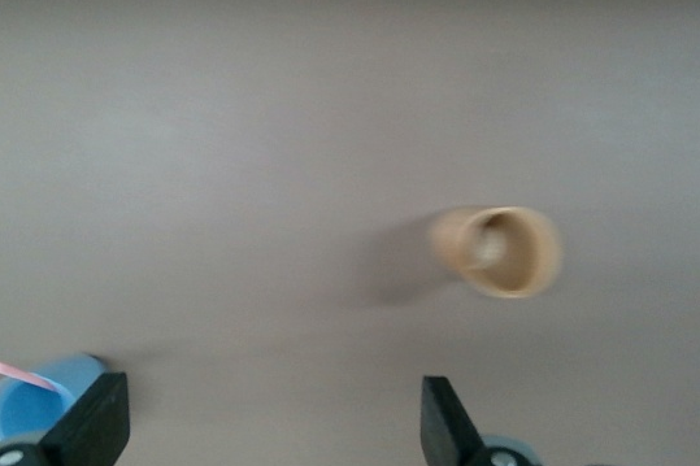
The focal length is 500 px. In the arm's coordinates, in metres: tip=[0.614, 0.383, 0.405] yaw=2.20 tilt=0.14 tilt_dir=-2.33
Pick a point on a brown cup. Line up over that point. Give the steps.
Brown cup: pixel (505, 248)
Where the gripper would land: (310, 264)
Error right in the picture ≈ 0.206 m
Error up in the picture ≈ 0.020 m
Picture right, in the arm's axes = (cos(yaw), sin(yaw)) = (cos(2.20), sin(2.20)) = (-0.589, 0.808)
Picture up, in the arm's axes = (-sin(yaw), cos(yaw)) = (-0.808, -0.589)
Move = error right · picture right + error up · picture up = 0.206 · (-0.589, 0.808) + 0.020 · (-0.808, -0.589) = (-0.137, 0.155) m
Target = tip + move = (0.614, 0.383) + (-0.137, 0.155) = (0.477, 0.538) m
Distance to move = √((-0.137)² + 0.155²) = 0.207 m
Already lined up (within 0.02 m)? 0.207 ≥ 0.02, so no
